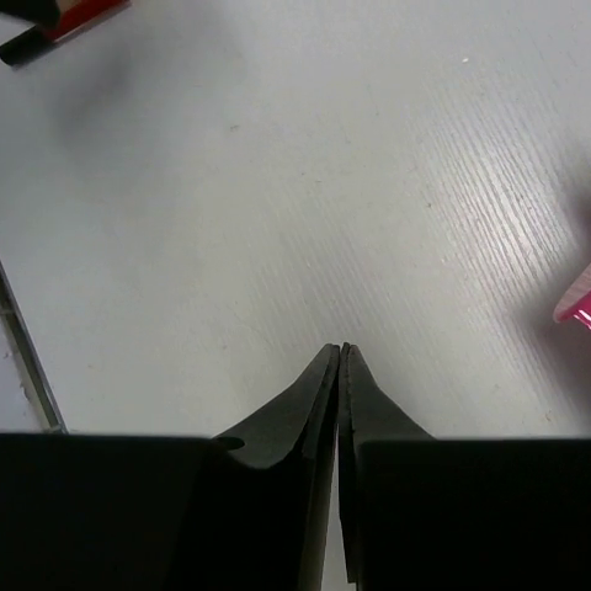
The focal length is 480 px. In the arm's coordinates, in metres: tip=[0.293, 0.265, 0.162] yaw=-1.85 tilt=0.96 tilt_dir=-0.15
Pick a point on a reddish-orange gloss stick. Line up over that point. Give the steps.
Reddish-orange gloss stick: pixel (17, 52)
Spot straight below the gripper: (393, 345)
Error right in the image ≈ -0.275 m
Error up in the image ≈ 0.207 m
Image right, in the arm's axes = (cos(yaw), sin(yaw)) = (cos(-1.85), sin(-1.85)) = (-0.276, -0.961)
Image up, in the arm's axes = (-sin(yaw), cos(yaw)) = (0.961, -0.276)
Move = error right × image right + error up × image up = -0.275 × (-0.276, -0.961) + 0.207 × (0.961, -0.276) = (0.275, 0.207) m
Target = tip + move = (0.293, 0.265) + (0.275, 0.207) = (0.568, 0.472) m
Length of the move = √(0.275² + 0.207²) = 0.344 m
Already lined up (within 0.02 m)? 0.344 ≥ 0.02, so no
